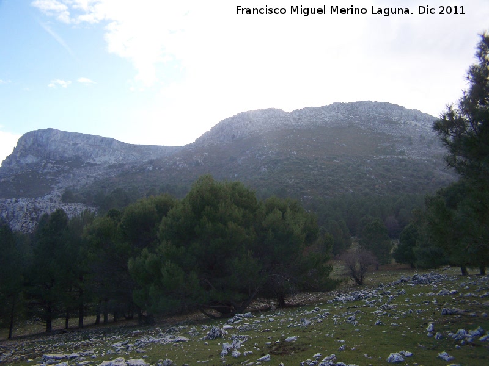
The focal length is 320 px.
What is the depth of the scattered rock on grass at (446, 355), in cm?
610.9
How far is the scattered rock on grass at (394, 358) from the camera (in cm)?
622.7
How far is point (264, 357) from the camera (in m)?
7.26
